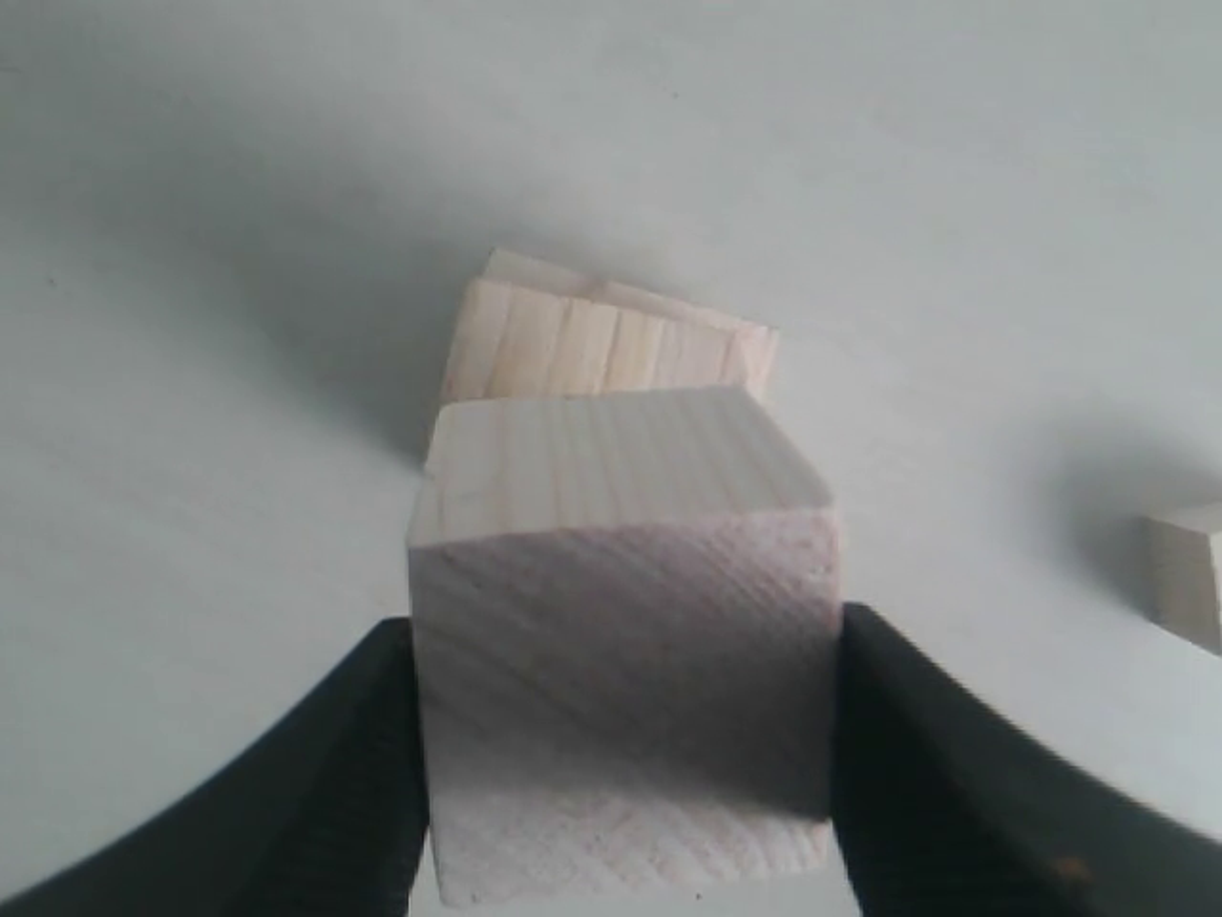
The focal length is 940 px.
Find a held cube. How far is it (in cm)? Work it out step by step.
Position in the image: (627, 642)
Edges: (417, 656), (838, 628)
Size in the image = sqrt((838 - 417)**2 + (656 - 628)**2) = 422 px
Real size ~ 4.7 cm
Distance from the camera = focal length * real size / size in the image = 940 * 4.7 / 422 = 10.5 cm
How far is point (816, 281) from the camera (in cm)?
32.0
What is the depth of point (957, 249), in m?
0.317
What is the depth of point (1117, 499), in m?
0.318
